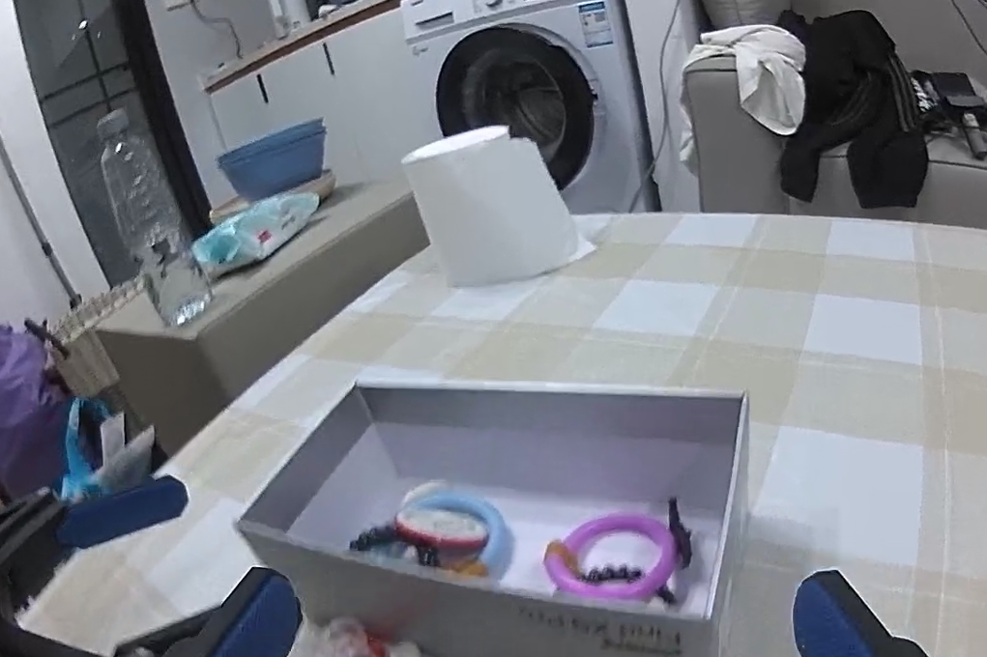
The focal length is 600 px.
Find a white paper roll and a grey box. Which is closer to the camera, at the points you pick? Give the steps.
White paper roll: at (490, 204), depth ≈ 46.6 cm
Grey box: at (560, 457), depth ≈ 25.8 cm
Compare the depths: 25.8 < 46.6
Answer: grey box
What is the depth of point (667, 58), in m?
1.174
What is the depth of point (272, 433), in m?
0.379
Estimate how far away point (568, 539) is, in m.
0.244
